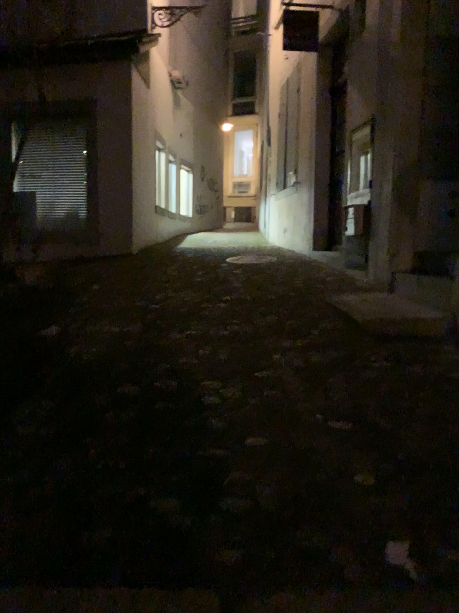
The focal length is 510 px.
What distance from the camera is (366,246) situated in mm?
4973

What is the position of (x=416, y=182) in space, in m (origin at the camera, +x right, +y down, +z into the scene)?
(1.66, -1.04, 4.47)

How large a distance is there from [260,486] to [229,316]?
2.01m

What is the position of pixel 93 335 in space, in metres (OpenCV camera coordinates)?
(-0.88, 0.23, 3.28)

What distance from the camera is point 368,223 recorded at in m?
4.92

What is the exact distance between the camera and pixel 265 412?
2.39m

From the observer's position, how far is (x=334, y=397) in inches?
101

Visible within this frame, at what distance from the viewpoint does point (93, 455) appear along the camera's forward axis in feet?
6.57

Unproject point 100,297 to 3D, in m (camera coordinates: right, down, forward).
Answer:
(-1.10, -0.02, 4.36)

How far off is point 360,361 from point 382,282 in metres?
1.86

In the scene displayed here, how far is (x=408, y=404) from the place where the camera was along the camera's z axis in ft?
8.19

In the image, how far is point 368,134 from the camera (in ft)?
15.8

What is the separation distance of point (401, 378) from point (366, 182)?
2.73 m

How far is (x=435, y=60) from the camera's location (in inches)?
171

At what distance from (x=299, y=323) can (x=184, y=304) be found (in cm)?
100

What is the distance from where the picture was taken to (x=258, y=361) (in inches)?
116
